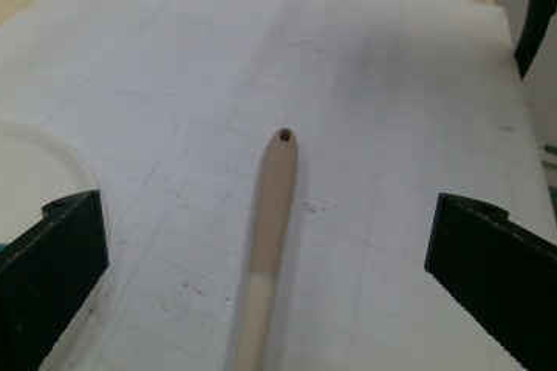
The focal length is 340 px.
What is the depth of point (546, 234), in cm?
22.6
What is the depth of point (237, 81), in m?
0.307
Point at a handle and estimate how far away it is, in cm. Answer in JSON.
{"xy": [274, 209], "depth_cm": 20.5}
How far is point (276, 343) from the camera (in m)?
0.174
